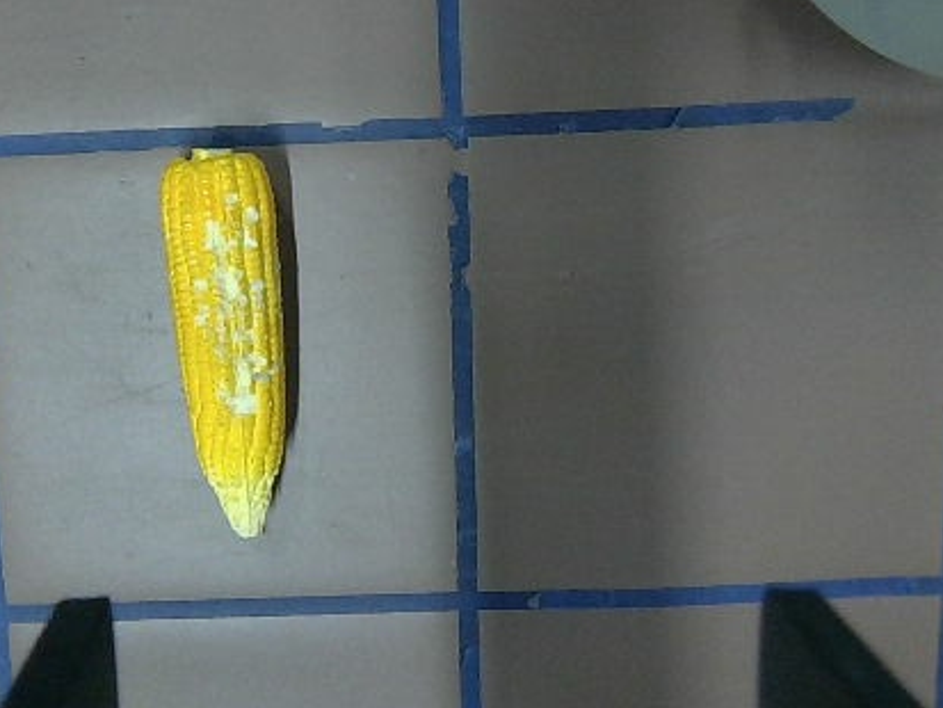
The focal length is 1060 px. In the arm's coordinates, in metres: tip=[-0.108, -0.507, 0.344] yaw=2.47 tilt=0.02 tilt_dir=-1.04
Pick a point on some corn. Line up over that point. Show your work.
Corn: pixel (220, 236)
Going straight down, the gripper lands at: (391, 282)
Error right in the picture: about -0.074 m
Error up in the picture: about 0.028 m
Picture right, in the arm's axes = (cos(yaw), sin(yaw)) = (cos(2.47), sin(2.47)) = (-0.783, 0.622)
Picture up, in the arm's axes = (-sin(yaw), cos(yaw)) = (-0.622, -0.783)
Move = error right * picture right + error up * picture up = -0.074 * (-0.783, 0.622) + 0.028 * (-0.622, -0.783) = (0.041, -0.068) m
Goal = tip + move = (-0.108, -0.507) + (0.041, -0.068) = (-0.067, -0.575) m
Length of the move = sqrt(0.041^2 + (-0.068)^2) = 0.079 m
Lined up before the move (within 0.02 m)? 0.079 >= 0.02, so no
